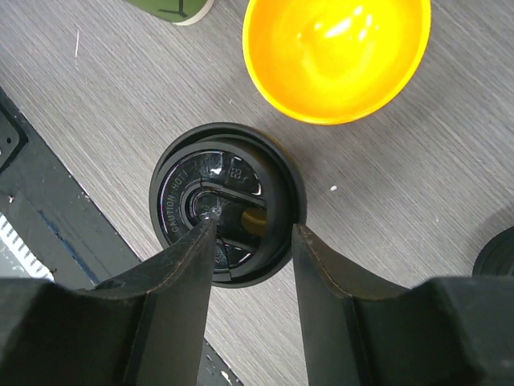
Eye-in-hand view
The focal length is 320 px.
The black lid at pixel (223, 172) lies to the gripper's left.
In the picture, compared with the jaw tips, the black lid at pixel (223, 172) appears higher.
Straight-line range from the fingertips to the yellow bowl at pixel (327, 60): 15 centimeters.
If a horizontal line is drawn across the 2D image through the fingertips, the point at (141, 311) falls below it.
